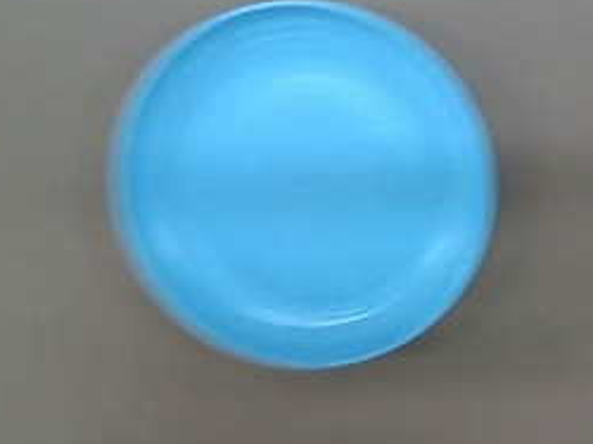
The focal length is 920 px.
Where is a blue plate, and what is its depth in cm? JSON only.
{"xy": [300, 162], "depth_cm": 49.5}
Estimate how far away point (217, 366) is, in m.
0.537
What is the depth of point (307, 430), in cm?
55.1
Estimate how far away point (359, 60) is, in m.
0.477
